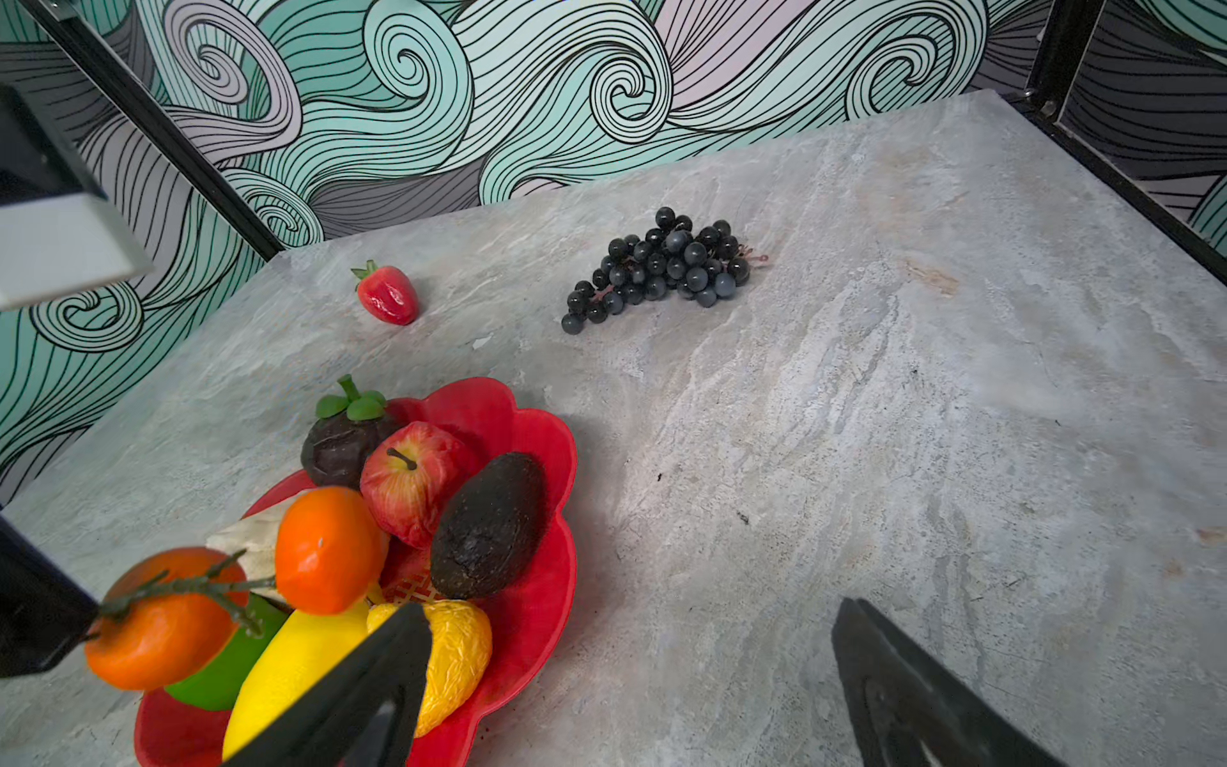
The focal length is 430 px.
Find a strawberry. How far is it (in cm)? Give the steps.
Location: (385, 289)
Edge pixels: (363, 304), (409, 281)
Size in pixels = sqrt((409 - 363)^2 + (304 - 281)^2) = 51 px
True size: about 5.6 cm
Distance = focal length * true size / size in pixels = 430 * 5.6 / 51 = 47.2 cm
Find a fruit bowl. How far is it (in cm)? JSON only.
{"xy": [181, 733], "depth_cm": 21.9}
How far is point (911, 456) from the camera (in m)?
0.25
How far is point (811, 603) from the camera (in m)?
0.22
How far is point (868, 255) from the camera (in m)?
0.37
